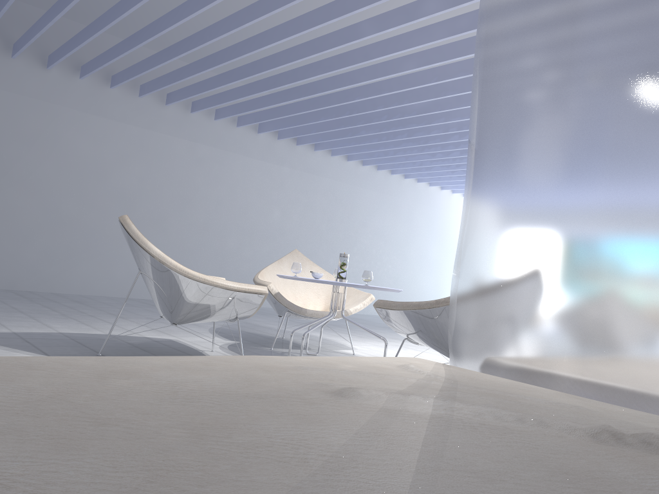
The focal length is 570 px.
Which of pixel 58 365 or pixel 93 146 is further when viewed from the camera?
pixel 93 146

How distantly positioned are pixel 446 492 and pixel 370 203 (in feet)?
30.3

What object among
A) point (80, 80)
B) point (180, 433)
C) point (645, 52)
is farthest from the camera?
point (80, 80)

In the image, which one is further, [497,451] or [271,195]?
[271,195]

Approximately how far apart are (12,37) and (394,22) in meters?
4.30

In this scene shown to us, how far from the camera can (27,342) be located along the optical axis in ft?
10.3

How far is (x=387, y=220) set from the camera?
9.93m

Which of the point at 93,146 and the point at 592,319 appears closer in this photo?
the point at 592,319

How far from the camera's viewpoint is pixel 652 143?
113 centimetres

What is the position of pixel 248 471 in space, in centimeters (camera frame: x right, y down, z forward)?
(-6, 18, 45)

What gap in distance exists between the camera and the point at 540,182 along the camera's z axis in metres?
1.34

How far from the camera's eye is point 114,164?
682 cm

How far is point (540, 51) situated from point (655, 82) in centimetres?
29

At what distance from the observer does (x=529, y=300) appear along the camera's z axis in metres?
1.31

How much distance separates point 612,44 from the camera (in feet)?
4.07

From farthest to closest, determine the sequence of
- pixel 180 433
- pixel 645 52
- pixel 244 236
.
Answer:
1. pixel 244 236
2. pixel 645 52
3. pixel 180 433

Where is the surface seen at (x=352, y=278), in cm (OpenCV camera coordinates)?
(39, 52, 945)

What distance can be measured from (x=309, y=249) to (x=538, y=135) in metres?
7.52

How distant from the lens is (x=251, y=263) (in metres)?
8.14

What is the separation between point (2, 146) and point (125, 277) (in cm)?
196

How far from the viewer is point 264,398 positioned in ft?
2.26

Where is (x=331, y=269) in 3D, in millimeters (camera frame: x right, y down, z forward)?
(36, 355, 9134)

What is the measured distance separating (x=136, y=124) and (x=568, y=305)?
6.62m
